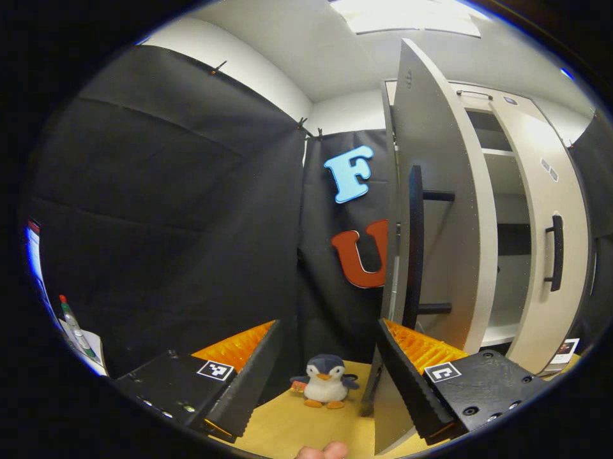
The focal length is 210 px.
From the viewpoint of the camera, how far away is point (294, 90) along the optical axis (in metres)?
1.519

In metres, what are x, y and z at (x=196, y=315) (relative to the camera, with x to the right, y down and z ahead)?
(-0.368, 0.312, 0.541)

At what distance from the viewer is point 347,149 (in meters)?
1.022

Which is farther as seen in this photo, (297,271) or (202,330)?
(297,271)

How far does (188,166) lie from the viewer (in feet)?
1.754

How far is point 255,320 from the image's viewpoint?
73.6cm

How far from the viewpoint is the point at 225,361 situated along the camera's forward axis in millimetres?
77

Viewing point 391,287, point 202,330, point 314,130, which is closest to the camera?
point 391,287

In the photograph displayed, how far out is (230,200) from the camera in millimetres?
692

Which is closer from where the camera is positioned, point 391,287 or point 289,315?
point 391,287

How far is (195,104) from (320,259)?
0.904 m

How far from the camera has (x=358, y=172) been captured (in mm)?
942

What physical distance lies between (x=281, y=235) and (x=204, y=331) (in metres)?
0.566

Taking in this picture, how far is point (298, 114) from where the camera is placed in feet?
5.350

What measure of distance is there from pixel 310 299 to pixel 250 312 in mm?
321

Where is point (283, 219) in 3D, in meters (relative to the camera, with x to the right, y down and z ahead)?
(-0.106, -0.052, 0.940)

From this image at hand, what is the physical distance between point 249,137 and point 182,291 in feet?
2.259

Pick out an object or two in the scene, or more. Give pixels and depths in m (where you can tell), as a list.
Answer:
- plush penguin [325,380]: 0.390 m
- long straight dark bar handle [415,245]
